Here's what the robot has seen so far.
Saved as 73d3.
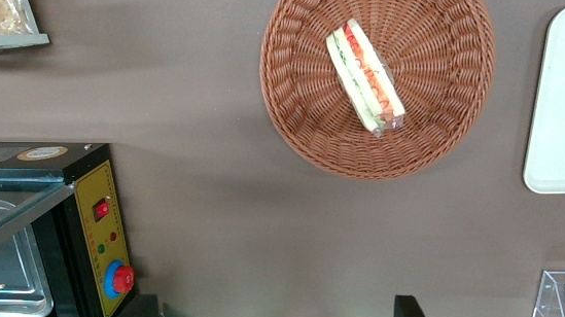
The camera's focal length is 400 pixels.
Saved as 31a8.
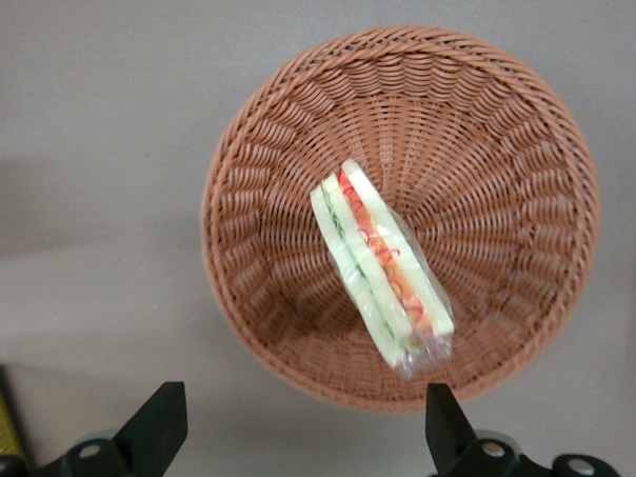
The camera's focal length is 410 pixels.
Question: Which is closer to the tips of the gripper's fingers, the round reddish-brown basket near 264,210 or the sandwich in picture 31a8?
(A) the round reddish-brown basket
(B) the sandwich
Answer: B

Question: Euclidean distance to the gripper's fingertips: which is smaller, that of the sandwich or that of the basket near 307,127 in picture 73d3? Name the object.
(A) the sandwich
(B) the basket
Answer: A

